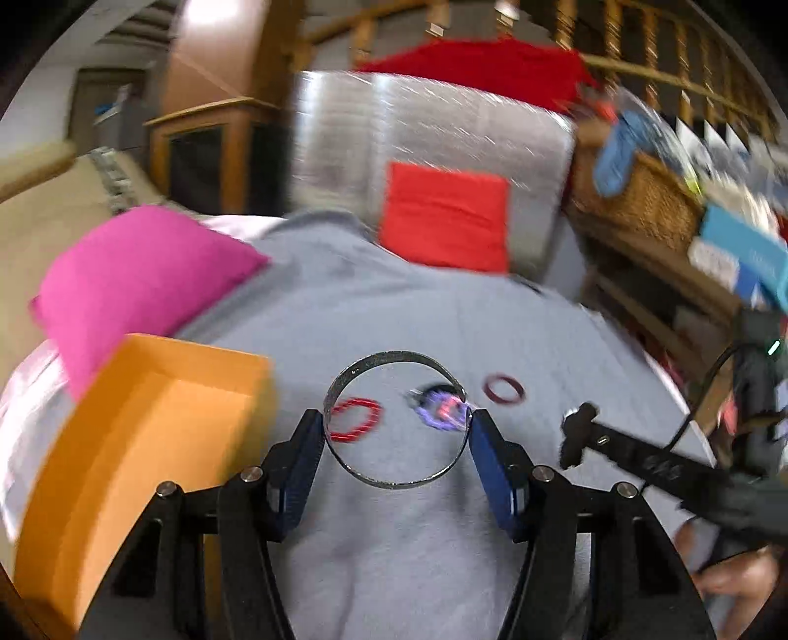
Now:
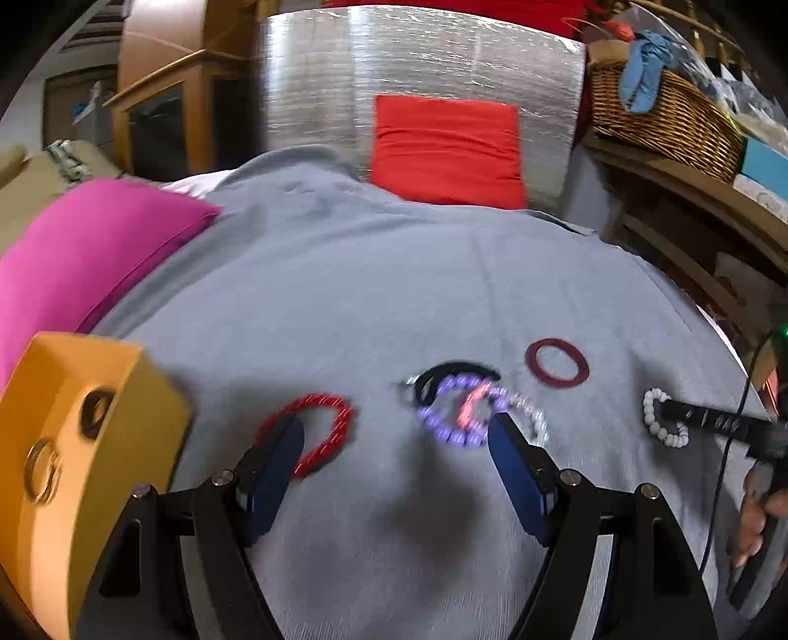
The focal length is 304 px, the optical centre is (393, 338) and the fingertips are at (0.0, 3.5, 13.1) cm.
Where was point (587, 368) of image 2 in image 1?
[524, 394]
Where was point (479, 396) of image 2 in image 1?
[453, 406]
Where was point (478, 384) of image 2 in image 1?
[452, 398]
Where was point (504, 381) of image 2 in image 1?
[468, 398]
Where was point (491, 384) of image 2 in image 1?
[460, 399]
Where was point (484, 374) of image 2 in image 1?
[455, 393]
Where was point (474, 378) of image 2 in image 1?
[449, 395]
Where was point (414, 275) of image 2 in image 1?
[414, 329]
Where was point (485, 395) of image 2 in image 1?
[457, 405]
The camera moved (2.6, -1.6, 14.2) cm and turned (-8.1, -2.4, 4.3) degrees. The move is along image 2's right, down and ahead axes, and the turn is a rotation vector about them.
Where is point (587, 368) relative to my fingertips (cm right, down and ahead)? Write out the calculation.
In image 1: (524, 394)
Lens distortion: too large to triangulate
Depth ≈ 20.3 cm
Right of the camera ≈ 15.2 cm
Down from the camera ≈ 2.3 cm
From the fingertips = (right, down, depth) - fingertips = (15.2, 2.3, 20.3) - (0.0, 3.5, 13.1) = (15.2, -1.2, 7.2) cm
Between the fingers? no
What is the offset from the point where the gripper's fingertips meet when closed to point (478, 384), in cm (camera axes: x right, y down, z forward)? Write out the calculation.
In image 1: (452, 398)
Lens distortion: small
With the camera's turn undone = (452, 398) rotated by (8.1, 2.4, -4.3) degrees = (467, 350)
Shift in y = 350 - 384 = -34 px
Pixels from centre = 350 - 338 = 12 px
Depth = (focal length * move down - pixels from centre * move ahead) / shift = (304 * (-1.6) - 12 * 14.2) / (-34) = (-486.4 - 170.4) / (-34) = -656.8 / (-34) = 19.3 cm
Right of the camera ≈ 5.6 cm
Down from the camera ≈ 3.0 cm
From the fingertips = (right, down, depth) - fingertips = (5.6, 3.0, 19.3) - (0.0, 3.5, 13.1) = (5.6, -0.5, 6.2) cm
Between the fingers? no
